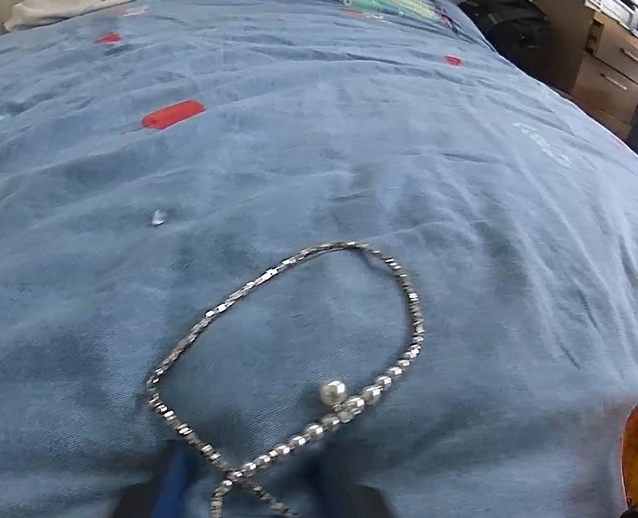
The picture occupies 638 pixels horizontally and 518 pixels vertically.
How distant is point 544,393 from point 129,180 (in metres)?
0.206

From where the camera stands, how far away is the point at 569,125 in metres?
0.506

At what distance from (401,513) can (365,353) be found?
5.3 centimetres

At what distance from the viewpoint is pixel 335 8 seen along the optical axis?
903mm

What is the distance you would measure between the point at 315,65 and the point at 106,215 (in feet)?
1.001

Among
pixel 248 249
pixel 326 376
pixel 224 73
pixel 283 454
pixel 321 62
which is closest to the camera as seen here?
pixel 283 454

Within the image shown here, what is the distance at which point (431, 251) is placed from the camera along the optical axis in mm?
181

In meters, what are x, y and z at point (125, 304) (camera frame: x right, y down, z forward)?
(-0.066, 0.014, 0.130)

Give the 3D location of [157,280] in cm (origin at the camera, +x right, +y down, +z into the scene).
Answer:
(-5.8, 0.7, 14.1)

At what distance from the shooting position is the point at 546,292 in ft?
0.579

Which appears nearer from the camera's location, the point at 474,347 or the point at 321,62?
the point at 474,347

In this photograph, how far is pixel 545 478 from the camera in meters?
0.111

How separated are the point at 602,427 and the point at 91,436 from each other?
0.183 meters

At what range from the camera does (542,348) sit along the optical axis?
150 millimetres

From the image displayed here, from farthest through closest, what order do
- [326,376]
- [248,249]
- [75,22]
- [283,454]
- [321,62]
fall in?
1. [75,22]
2. [321,62]
3. [248,249]
4. [326,376]
5. [283,454]

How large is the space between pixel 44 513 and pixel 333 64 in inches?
17.54

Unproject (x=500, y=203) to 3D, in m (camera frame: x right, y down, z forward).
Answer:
(0.108, -0.037, 0.230)

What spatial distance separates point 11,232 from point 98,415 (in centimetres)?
10.9

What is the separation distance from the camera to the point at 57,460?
0.085 m

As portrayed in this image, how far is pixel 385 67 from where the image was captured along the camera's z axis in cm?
44.7

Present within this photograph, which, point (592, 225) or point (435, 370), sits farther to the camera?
point (592, 225)

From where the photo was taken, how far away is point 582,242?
226mm

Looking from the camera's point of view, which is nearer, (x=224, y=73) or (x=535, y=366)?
(x=535, y=366)
